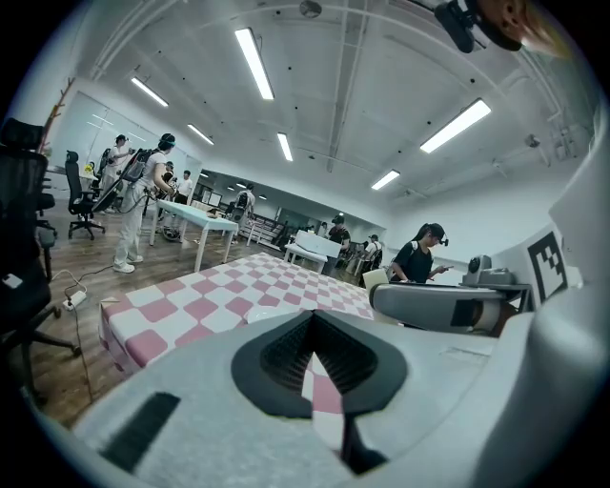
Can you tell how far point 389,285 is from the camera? It's 114 mm away.
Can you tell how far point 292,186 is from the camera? It's 4669 mm away.
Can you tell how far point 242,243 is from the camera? It's 3993 mm away.
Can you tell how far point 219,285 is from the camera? It's 440 mm away.
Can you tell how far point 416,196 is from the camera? It's 3629 mm away.
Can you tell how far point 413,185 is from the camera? It's 3334 mm away.
